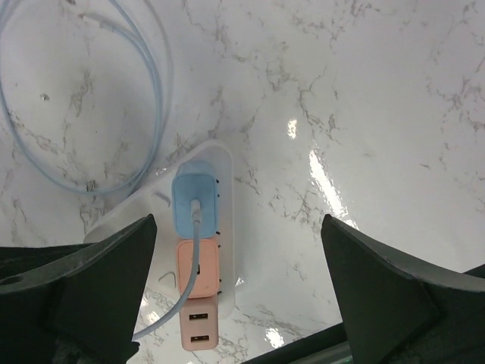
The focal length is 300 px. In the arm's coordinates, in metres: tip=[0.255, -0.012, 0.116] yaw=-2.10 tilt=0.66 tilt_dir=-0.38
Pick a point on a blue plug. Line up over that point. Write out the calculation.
Blue plug: at (194, 182)
Spot straight below the gripper: (252, 180)
Error right in the image ≈ -0.030 m
Error up in the image ≈ 0.015 m
Image right, in the arm's axes = (cos(yaw), sin(yaw)) = (cos(-2.10), sin(-2.10)) = (-0.505, -0.863)
Image up, in the arm's axes = (-sin(yaw), cos(yaw)) = (0.863, -0.505)
Move = error right × image right + error up × image up = -0.030 × (-0.505, -0.863) + 0.015 × (0.863, -0.505) = (0.028, 0.018) m
Goal = tip + move = (0.255, -0.012) + (0.028, 0.018) = (0.283, 0.006) m
Length of the move = √(0.028² + 0.018²) = 0.033 m
Lined up already (within 0.02 m)? 0.033 ≥ 0.02, so no
